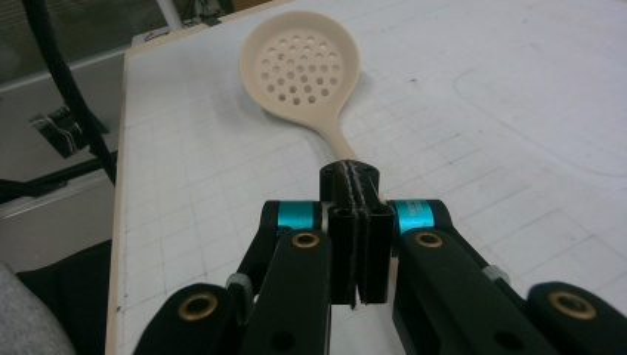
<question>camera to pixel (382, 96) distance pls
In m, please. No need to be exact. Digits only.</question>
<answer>0.27</answer>
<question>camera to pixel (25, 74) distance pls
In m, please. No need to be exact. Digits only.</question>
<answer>2.24</answer>
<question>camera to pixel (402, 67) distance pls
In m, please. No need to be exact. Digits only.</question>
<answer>0.30</answer>
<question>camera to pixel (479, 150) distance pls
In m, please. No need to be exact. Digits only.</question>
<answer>0.21</answer>
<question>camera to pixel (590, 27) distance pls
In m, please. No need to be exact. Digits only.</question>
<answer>0.29</answer>
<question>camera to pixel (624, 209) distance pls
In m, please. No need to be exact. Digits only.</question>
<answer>0.16</answer>
